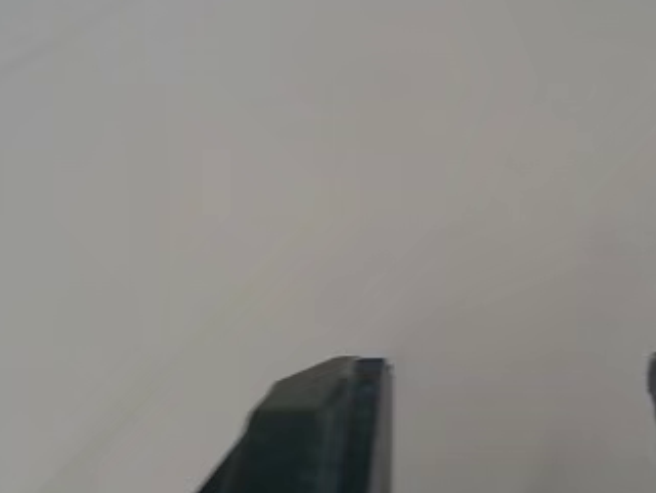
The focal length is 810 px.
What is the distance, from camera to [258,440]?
0.229ft

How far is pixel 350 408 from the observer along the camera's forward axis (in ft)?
0.240

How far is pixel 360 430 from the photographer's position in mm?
70

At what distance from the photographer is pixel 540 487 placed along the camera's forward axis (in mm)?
128

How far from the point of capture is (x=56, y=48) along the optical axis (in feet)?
0.867

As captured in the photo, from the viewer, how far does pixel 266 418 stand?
7.3cm
